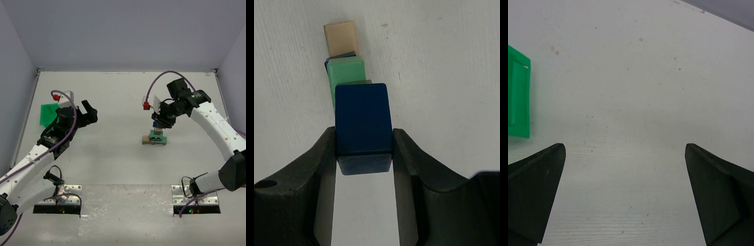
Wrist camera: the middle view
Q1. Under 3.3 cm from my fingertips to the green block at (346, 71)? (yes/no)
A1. no

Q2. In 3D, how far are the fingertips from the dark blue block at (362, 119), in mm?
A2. 11 mm

